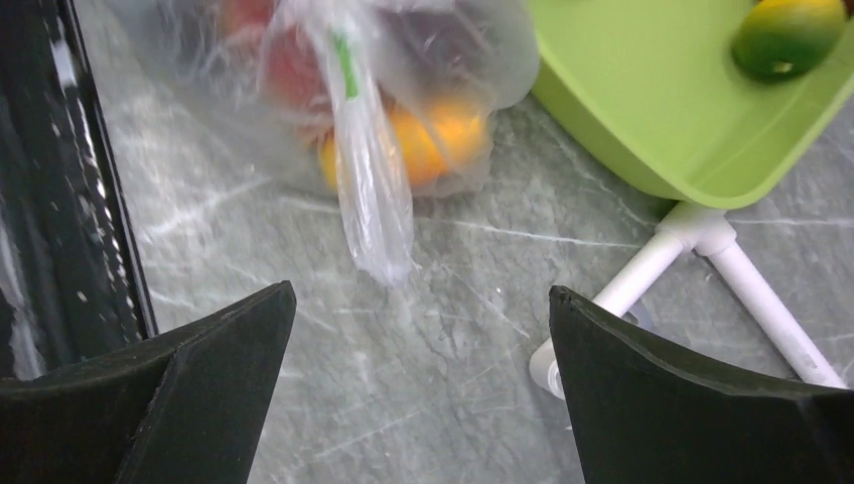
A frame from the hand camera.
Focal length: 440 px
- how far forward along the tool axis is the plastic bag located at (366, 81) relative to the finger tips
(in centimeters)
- 11.4 cm
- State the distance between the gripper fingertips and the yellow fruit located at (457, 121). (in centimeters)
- 15.4 cm
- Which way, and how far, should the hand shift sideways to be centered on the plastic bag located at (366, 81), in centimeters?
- 2.8 cm left
